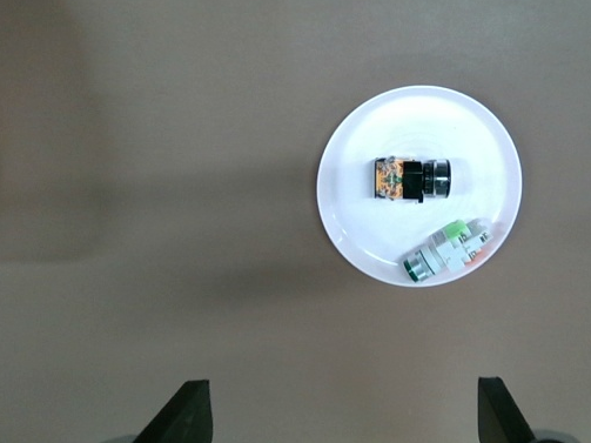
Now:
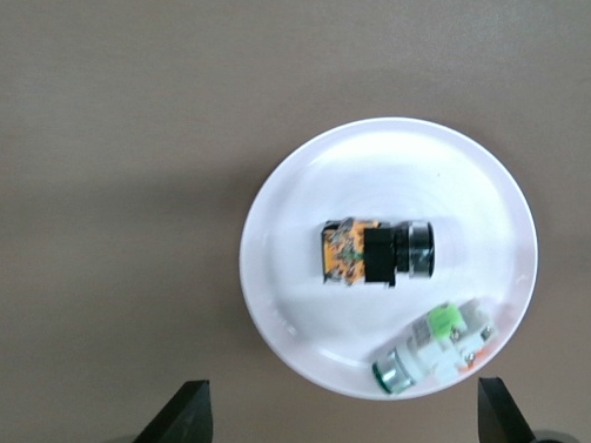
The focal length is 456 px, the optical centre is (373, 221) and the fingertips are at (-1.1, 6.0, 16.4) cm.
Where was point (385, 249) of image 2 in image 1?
[417, 176]
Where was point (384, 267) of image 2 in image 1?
[416, 188]
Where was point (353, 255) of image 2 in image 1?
[395, 179]
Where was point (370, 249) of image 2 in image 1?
[407, 176]
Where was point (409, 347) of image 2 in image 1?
[430, 247]
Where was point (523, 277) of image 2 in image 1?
[511, 203]
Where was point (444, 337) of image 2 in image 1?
[455, 238]
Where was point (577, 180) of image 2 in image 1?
[552, 136]
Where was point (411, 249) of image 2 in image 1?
[435, 177]
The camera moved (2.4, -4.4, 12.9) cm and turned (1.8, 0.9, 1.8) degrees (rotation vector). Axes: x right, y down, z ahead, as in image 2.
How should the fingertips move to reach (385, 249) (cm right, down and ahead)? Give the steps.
In image 1: (417, 176)
Lens distortion: small
With the camera's turn undone = (417, 176) rotated by (-1.8, -0.9, -1.8) degrees = (408, 189)
Parallax in y = 189 - 249 = -60 px
Pixels from centre = 189 - 221 = -32 px
Depth = (focal length * move down - pixels from centre * move ahead) / parallax = (456 * (-4.4) - (-32) * 12.9) / (-60) = (-2006.4 - (-412.8)) / (-60) = -1593.6 / (-60) = 26.6 cm
Right of the camera = (x - centre x) * depth / focal length = (385 - 373) * 26.6 / 456 = 0.7 cm
Down from the camera = (y - centre y) * depth / focal length = (249 - 221) * 26.6 / 456 = 1.6 cm
From the fingertips = (right, down, depth) - fingertips = (0.7, 1.6, 26.6) - (-1.1, 6.0, 16.4) = (1.8, -4.4, 10.2) cm
Between the fingers? no
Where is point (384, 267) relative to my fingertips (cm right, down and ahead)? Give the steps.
In image 1: (416, 188)
Lens distortion: small
With the camera's turn undone = (416, 188) rotated by (-1.8, -0.9, -1.8) degrees = (408, 201)
Parallax in y = 201 - 267 = -66 px
Pixels from centre = 201 - 221 = -20 px
Depth = (focal length * move down - pixels from centre * move ahead) / parallax = (456 * (-4.4) - (-20) * 12.9) / (-66) = (-2006.4 - (-258)) / (-66) = -1748.4 / (-66) = 26.5 cm
Right of the camera = (x - centre x) * depth / focal length = (384 - 373) * 26.5 / 456 = 0.6 cm
Down from the camera = (y - centre y) * depth / focal length = (267 - 221) * 26.5 / 456 = 2.7 cm
From the fingertips = (right, down, depth) - fingertips = (0.6, 2.7, 26.5) - (-1.1, 6.0, 16.4) = (1.7, -3.3, 10.1) cm
Between the fingers? no
